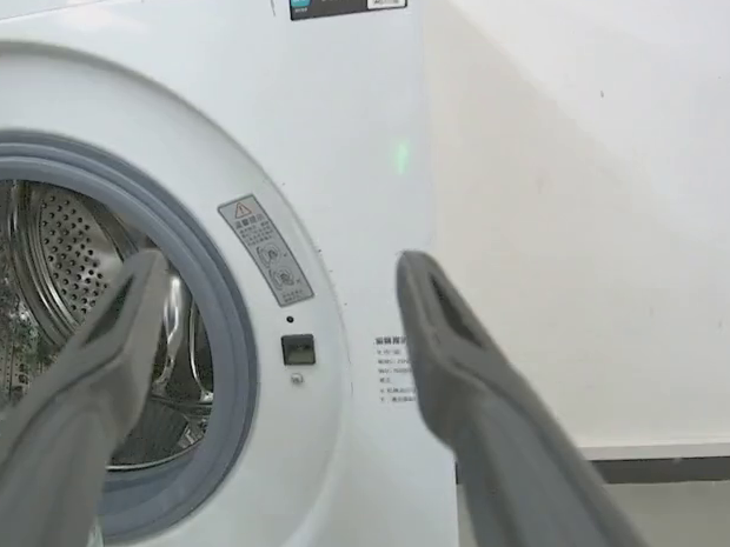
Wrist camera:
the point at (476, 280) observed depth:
35.1 inches
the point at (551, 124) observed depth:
32.2 inches
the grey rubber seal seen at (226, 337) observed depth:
15.7 inches
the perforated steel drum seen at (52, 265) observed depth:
17.4 inches
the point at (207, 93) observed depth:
13.1 inches
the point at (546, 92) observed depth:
31.7 inches
